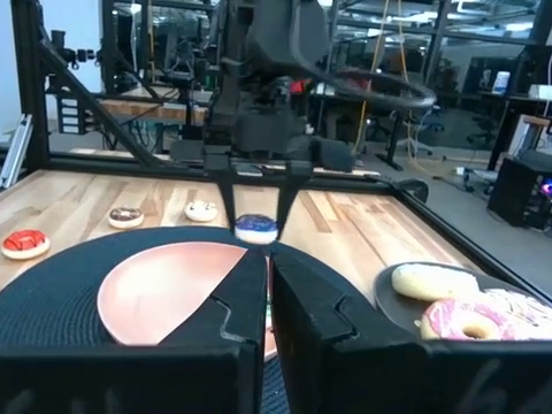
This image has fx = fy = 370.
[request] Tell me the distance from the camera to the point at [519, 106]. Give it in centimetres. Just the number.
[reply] 388.4
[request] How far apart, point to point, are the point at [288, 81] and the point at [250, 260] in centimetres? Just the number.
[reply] 28.4
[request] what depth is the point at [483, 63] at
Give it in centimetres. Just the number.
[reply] 411.9
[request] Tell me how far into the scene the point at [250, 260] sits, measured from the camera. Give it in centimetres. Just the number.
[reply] 9.4
